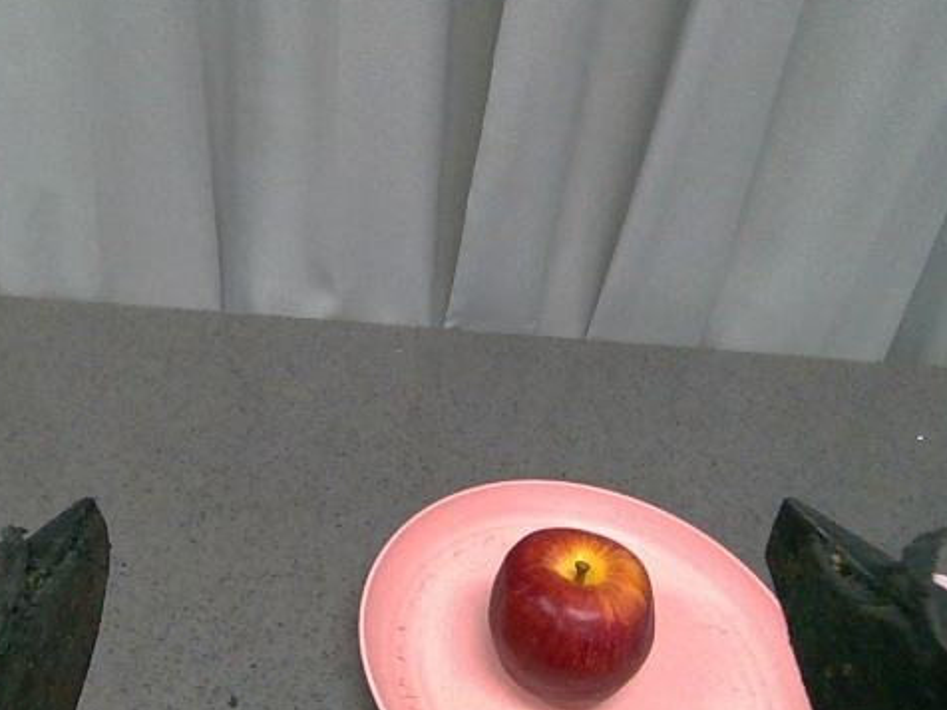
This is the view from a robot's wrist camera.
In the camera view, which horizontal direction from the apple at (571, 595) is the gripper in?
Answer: left
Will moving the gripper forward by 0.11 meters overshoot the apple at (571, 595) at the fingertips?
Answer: no
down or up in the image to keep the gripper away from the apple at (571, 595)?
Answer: up
